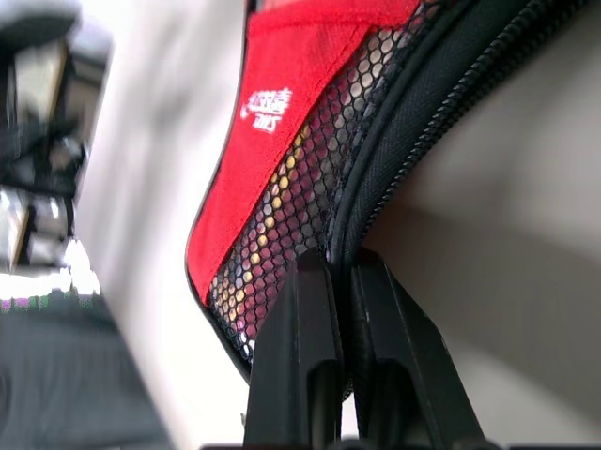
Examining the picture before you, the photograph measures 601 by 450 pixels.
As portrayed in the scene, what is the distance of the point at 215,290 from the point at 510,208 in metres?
0.096

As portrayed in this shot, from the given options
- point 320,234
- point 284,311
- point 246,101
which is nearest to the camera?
point 284,311

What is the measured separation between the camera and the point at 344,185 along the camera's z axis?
3.47 inches

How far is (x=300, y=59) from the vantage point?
12.5 cm

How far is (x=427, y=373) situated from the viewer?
2.41 inches

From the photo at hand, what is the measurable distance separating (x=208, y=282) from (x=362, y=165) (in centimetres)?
7.8

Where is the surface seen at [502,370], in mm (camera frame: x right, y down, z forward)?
(49, 35, 87)

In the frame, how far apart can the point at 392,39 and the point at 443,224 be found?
0.049 metres

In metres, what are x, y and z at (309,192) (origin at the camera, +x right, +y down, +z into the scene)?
(0.004, -0.009, 0.106)

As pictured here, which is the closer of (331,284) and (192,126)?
(331,284)

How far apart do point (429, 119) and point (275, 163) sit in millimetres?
53

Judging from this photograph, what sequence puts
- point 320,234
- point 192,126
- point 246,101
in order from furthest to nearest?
1. point 192,126
2. point 246,101
3. point 320,234

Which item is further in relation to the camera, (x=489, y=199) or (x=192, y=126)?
(x=192, y=126)

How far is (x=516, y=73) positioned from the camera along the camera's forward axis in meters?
0.082

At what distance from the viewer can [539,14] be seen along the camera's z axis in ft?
0.261

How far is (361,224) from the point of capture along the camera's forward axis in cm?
8.4

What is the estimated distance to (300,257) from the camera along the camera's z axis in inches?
3.65

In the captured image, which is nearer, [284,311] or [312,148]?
[284,311]

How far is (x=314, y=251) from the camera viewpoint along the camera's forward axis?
0.095 m

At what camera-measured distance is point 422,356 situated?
0.209 ft

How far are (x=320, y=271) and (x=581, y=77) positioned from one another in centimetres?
7.4

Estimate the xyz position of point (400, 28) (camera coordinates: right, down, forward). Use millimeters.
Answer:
(25, -47, 87)

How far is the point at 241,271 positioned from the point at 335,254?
4.8 cm
